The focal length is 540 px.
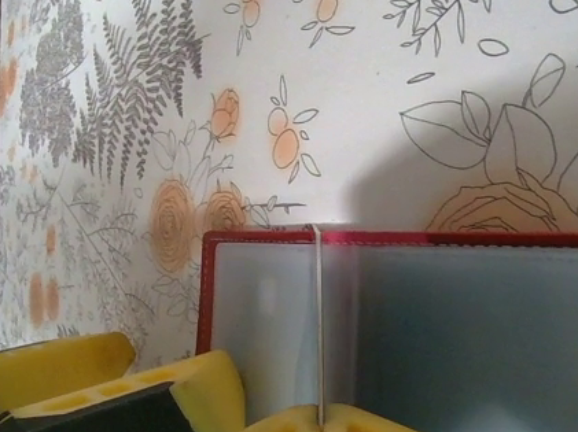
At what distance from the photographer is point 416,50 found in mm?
126

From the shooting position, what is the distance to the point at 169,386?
13.2 centimetres

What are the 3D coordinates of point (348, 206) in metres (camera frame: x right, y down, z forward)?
(0.016, -0.003, 0.143)

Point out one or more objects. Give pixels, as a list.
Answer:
- credit cards (319, 310)

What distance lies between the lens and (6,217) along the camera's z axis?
0.47 meters

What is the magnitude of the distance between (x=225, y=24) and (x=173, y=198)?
0.07m

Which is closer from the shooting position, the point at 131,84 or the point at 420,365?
the point at 420,365

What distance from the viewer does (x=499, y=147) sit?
0.11 meters

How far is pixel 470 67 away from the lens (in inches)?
4.53

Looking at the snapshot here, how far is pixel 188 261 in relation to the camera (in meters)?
0.21

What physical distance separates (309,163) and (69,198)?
8.86 inches

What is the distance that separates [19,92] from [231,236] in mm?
349

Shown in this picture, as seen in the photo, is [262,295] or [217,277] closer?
[262,295]

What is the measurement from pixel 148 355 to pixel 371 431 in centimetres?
17.8

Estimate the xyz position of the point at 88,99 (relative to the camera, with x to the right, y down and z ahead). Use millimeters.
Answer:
(-113, -66, 309)

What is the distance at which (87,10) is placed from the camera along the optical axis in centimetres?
31.7

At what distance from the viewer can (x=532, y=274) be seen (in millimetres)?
95

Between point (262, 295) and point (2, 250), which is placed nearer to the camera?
point (262, 295)
